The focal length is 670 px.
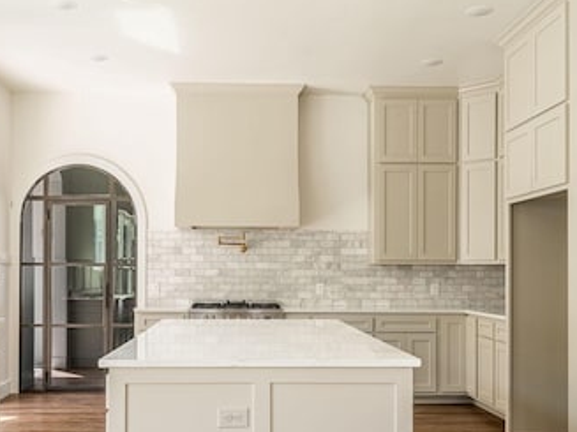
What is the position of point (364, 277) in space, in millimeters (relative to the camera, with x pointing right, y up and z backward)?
(762, -630, -6746)

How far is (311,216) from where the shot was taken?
6785mm

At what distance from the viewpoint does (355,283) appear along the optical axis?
6731 millimetres

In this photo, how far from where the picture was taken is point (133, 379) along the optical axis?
253 cm

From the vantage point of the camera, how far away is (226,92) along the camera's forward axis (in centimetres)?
636

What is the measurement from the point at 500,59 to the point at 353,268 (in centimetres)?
238

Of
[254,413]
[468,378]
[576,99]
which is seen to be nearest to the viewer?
[254,413]

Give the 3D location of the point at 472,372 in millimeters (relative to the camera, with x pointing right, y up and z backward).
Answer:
(1671, -1438, -6087)

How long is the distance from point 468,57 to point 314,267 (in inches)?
95.8

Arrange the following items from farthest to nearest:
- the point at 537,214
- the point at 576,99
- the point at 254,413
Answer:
1. the point at 537,214
2. the point at 576,99
3. the point at 254,413

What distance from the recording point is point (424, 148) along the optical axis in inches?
258

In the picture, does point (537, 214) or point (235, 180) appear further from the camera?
point (235, 180)

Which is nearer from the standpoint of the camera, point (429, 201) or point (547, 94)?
point (547, 94)

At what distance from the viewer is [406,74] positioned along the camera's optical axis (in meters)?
6.21

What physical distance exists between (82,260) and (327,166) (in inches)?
106

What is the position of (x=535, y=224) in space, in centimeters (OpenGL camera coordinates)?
(186, -7, -511)

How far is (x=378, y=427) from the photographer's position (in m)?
2.58

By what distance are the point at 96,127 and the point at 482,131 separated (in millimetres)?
3785

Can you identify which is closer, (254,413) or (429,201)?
(254,413)

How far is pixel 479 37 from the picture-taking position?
5232mm

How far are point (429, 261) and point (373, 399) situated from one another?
13.3 feet

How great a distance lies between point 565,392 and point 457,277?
1842mm

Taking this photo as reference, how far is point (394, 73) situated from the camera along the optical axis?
6.15 metres
